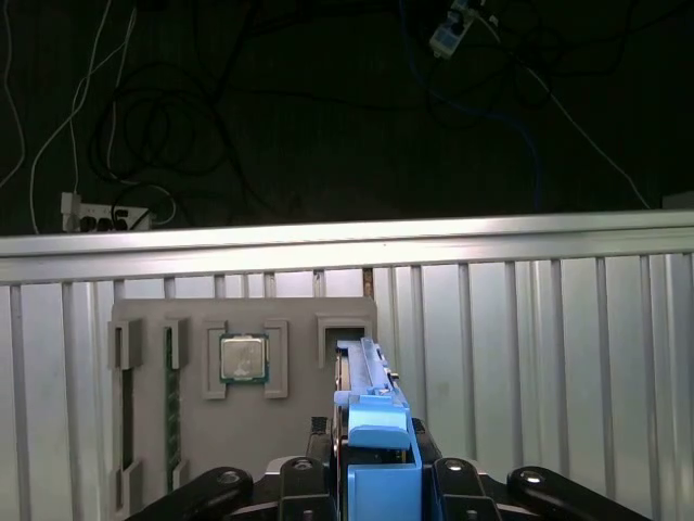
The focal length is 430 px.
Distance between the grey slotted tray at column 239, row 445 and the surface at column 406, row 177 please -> 0.969 metres
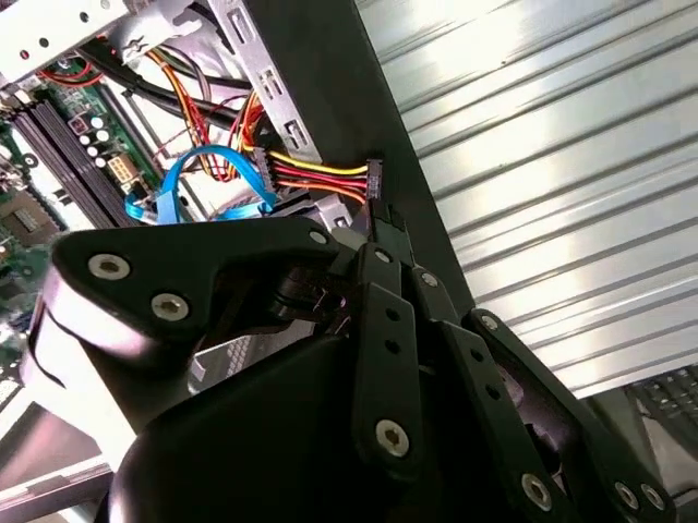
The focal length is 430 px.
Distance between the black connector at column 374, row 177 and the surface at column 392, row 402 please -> 0.109 metres
